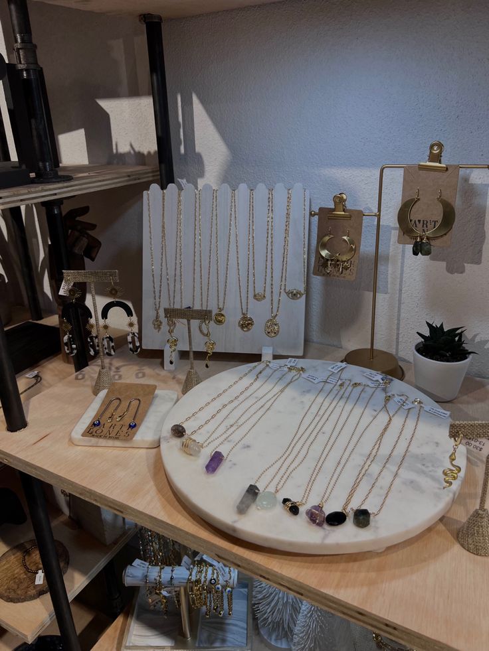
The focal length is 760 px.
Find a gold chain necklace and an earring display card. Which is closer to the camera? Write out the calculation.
Gold chain necklace: pixel (274, 318), depth: about 112.8 cm
Earring display card: pixel (428, 200), depth: about 99.5 cm
Depths: 99.5 < 112.8
Closer to the camera: earring display card
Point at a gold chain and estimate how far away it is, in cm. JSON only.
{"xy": [151, 255], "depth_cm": 115.6}
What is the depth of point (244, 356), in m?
1.172
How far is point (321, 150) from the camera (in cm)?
110.8
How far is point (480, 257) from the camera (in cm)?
105.2
